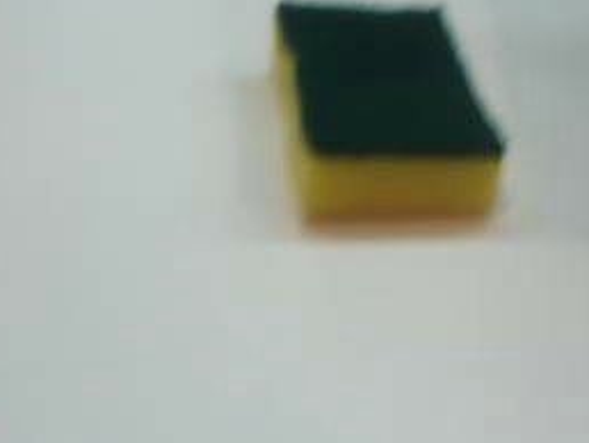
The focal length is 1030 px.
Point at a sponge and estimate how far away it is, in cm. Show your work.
Location: (393, 138)
Opposite edges: (284, 110), (481, 106)
Span in pixels = √((481 - 284)² + (110 - 106)²) = 197 px
Real span ≈ 7.0 cm
Distance from the camera = focal length × real span / span in pixels = 1030 × 7.0 / 197 = 36.6 cm
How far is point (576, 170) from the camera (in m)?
0.399
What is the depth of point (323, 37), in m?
0.394
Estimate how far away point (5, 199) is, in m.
0.338
